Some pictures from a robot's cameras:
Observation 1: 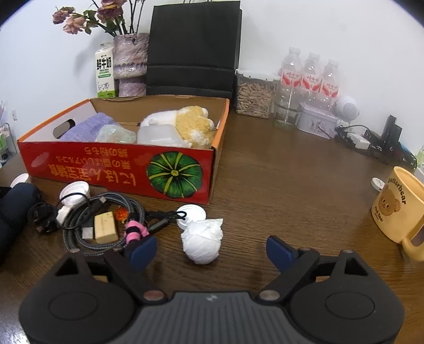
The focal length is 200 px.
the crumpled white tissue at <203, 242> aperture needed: 35 mm.
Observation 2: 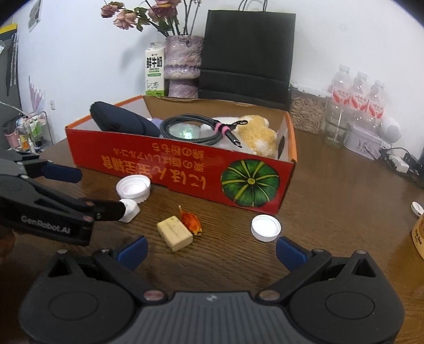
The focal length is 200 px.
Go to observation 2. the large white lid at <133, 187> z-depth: 213 mm.
